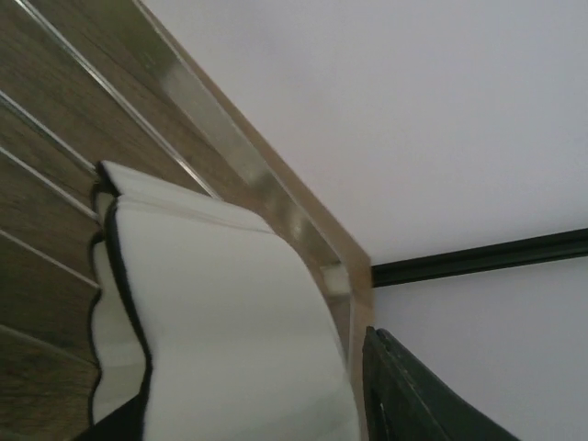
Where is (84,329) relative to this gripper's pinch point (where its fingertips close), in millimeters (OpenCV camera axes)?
(-106, 20, 84)

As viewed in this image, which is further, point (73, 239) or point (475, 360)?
point (475, 360)

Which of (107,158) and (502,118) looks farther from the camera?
(502,118)

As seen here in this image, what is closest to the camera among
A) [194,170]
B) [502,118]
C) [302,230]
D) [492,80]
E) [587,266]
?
[194,170]

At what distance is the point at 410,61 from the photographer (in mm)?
302

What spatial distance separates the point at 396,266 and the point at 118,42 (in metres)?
0.52

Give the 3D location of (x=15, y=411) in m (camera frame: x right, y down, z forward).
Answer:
(-0.115, 0.079, 0.148)

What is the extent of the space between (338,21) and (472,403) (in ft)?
1.62

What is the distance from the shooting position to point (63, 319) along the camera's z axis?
0.17 metres

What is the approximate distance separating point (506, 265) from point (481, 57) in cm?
35.7

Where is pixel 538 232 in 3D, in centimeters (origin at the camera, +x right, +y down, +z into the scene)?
(35.3, 1.8, 50.8)

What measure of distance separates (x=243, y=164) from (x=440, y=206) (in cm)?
27.9

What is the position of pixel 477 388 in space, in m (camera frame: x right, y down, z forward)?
(0.252, 0.229, 0.484)

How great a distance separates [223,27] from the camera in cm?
29.1

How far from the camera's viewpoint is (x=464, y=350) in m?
0.52

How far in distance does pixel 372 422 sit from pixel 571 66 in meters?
0.34

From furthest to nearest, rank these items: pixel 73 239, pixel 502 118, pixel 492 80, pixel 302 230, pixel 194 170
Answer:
pixel 302 230, pixel 502 118, pixel 492 80, pixel 194 170, pixel 73 239

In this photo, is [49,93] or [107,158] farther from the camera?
[107,158]

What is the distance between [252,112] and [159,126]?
0.13 metres

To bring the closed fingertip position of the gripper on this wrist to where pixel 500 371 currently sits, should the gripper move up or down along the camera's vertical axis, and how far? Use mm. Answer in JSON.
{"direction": "down", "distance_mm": 170}

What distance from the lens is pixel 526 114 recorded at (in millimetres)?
337

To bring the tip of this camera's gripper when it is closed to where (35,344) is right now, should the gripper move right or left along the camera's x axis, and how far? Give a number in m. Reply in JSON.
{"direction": "left", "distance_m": 0.117}

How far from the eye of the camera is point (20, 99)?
17.8 centimetres

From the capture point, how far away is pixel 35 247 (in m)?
0.17

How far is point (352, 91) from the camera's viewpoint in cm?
33.3

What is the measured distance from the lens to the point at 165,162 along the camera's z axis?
0.834ft

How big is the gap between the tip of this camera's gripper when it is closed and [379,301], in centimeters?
55.7
